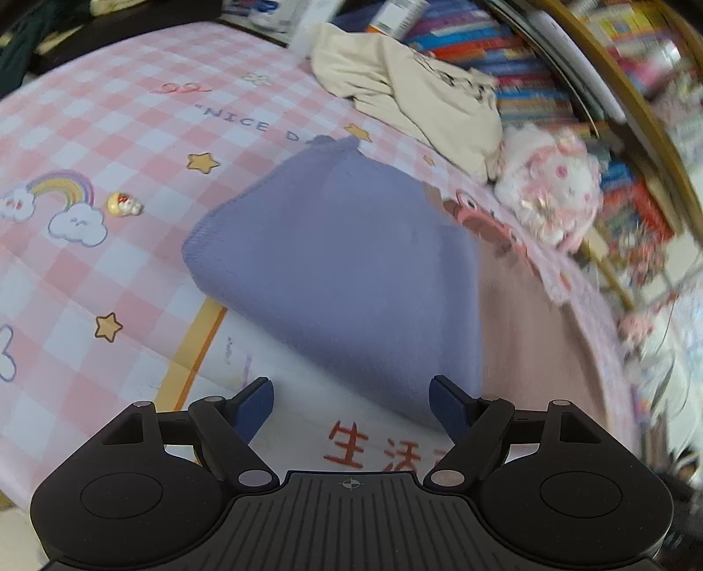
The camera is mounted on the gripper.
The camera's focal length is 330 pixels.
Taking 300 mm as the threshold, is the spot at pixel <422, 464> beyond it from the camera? No.
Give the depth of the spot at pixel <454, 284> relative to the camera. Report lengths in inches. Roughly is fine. 10 in.
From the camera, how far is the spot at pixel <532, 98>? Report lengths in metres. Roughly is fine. 0.43 m.
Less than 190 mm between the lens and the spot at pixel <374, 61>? No.
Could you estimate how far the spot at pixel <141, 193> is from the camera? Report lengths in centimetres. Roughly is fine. 17 cm.
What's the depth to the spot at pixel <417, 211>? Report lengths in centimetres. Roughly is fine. 28 cm.
